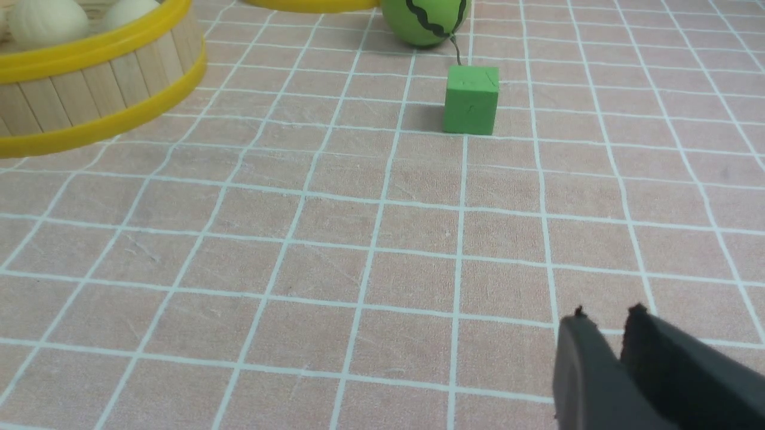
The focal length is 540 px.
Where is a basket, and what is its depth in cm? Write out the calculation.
Position in the image: (89, 89)
Endpoints: (88, 37), (110, 137)
Apparent size = √((110 - 88)² + (137 - 37)²) = 102 px
Actual size ≈ 6.8 cm
Distance = focal length × actual size / apparent size = 540 × 6.8 / 102 = 36.0 cm
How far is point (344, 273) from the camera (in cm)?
28.9
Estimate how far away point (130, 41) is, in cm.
36.4
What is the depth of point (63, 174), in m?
0.354
